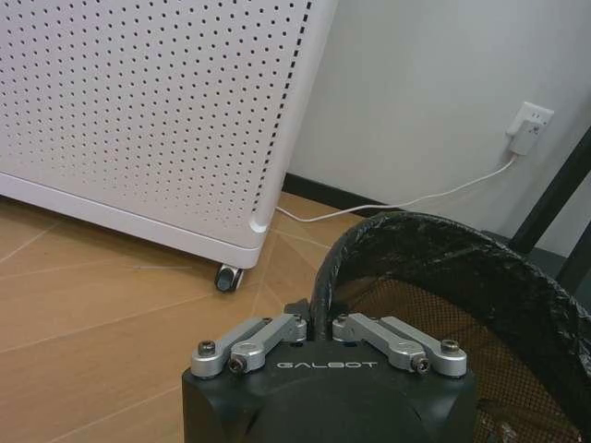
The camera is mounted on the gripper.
[request] I need the actual distance from the point at (18, 176) to the point at (335, 210), not the on-screen one. [inches]
[reply] Roughly 29.0 inches.
[request] Can you tell how far the point at (432, 204) is from the camera in inches?
[reply] Roughly 41.1 inches.
[request] Need depth of the point at (387, 103) from the camera. [inches]
[reply] Roughly 36.7 inches.
[request] What is the direct line distance between the point at (519, 43) and the point at (251, 259) in inches?
[reply] Roughly 31.4 inches.
